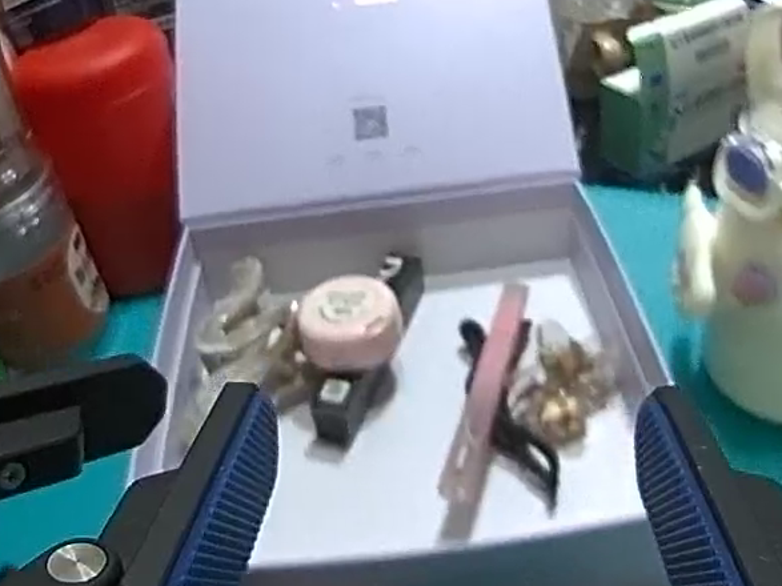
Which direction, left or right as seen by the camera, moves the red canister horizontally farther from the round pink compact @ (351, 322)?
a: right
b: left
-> b: left
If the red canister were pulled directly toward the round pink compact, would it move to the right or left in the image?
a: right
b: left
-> a: right
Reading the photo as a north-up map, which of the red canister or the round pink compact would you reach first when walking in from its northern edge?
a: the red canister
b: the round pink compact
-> a: the red canister
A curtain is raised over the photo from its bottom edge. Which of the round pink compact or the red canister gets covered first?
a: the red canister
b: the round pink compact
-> b: the round pink compact
